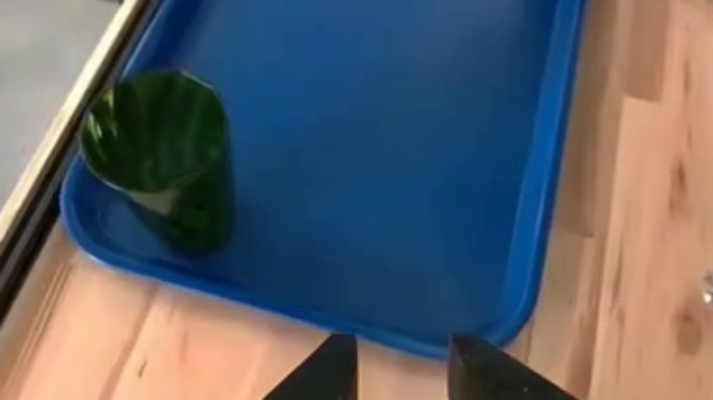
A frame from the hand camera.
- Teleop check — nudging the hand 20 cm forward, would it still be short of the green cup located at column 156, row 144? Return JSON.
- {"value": true}
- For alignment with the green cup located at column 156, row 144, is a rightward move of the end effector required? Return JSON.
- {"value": false}
